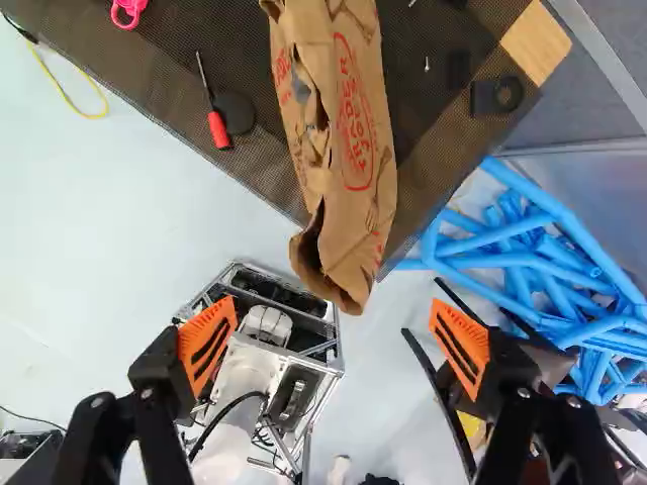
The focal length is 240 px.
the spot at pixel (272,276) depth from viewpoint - 120.0 cm
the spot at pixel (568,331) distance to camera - 109.4 cm
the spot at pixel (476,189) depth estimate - 113.7 cm
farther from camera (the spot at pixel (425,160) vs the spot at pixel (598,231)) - the spot at pixel (598,231)
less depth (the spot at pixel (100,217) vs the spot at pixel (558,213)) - the spot at pixel (558,213)
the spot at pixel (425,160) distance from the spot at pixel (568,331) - 121.2 cm
